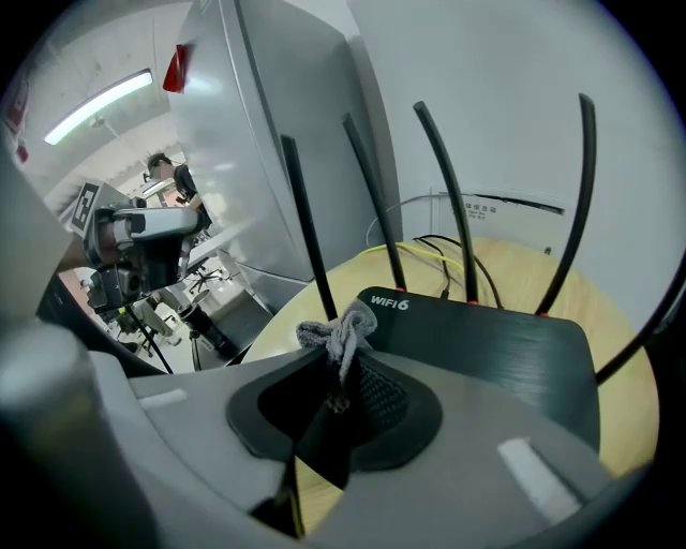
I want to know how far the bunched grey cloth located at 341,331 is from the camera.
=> roughly 105 mm
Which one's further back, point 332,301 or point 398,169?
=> point 398,169
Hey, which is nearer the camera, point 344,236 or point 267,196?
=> point 267,196
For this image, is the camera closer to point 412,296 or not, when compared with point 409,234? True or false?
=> true
